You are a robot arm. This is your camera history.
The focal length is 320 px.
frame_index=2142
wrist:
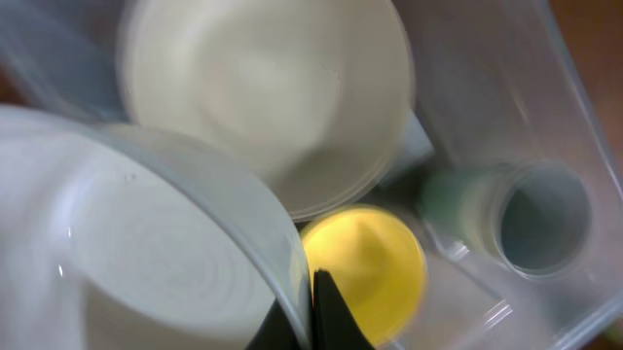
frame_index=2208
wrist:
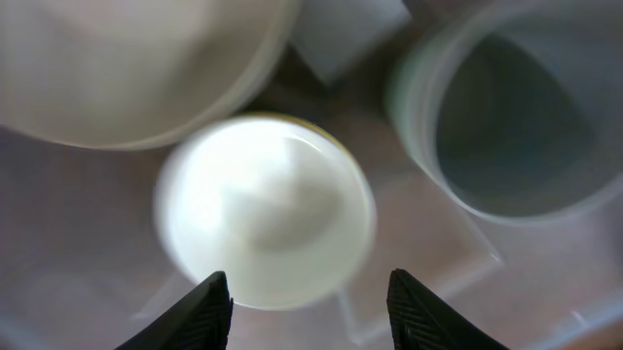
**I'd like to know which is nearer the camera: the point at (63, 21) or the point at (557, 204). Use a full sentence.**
In the depth comparison of the point at (63, 21) and the point at (557, 204), the closer one is the point at (557, 204).

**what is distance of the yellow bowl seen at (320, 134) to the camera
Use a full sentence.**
The distance from the camera to the yellow bowl seen at (320, 134) is 17.5 cm.

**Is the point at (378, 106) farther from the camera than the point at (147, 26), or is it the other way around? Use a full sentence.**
Ranking the point at (378, 106) and the point at (147, 26) by depth, the farther comes out as the point at (378, 106).

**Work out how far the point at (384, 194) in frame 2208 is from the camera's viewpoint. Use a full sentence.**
The point at (384, 194) in frame 2208 has a depth from the camera of 24.7 cm.

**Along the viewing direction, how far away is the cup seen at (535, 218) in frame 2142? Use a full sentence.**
Seen from the camera, the cup seen at (535, 218) in frame 2142 lies at a depth of 24.9 cm.

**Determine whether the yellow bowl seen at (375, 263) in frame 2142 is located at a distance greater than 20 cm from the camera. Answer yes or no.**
Yes

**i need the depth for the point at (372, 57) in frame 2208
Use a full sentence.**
Measured from the camera, the point at (372, 57) in frame 2208 is 21.4 cm away.

